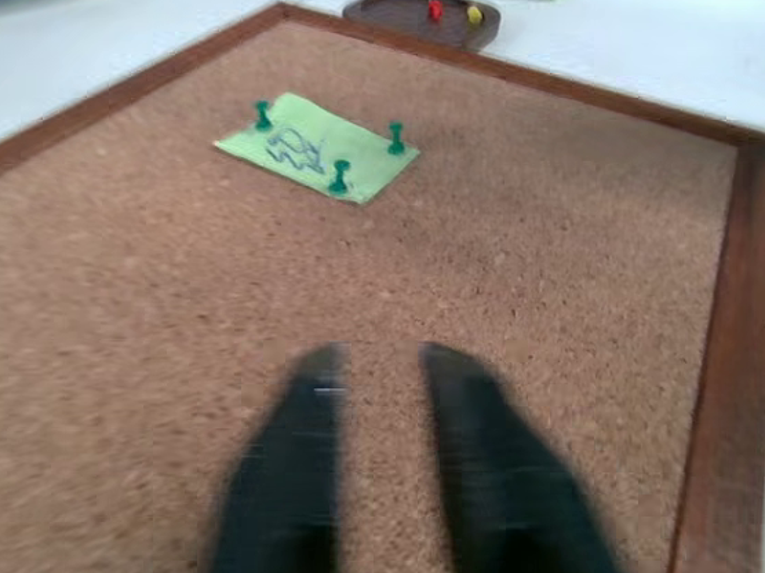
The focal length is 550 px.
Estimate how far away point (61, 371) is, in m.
0.156
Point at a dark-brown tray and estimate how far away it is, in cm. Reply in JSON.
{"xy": [405, 30], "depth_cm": 32.8}
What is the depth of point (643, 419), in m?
0.154
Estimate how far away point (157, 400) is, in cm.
15.1
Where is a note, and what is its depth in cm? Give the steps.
Position in the image: (314, 146)
Edge pixels: (247, 126), (402, 171)
Span in pixels = √((402 − 247)² + (171 − 126)²) = 161 px
Real span ≈ 7.3 cm
Distance = focal length × real span ÷ span in pixels = 550 × 7.3 ÷ 161 = 24.9 cm
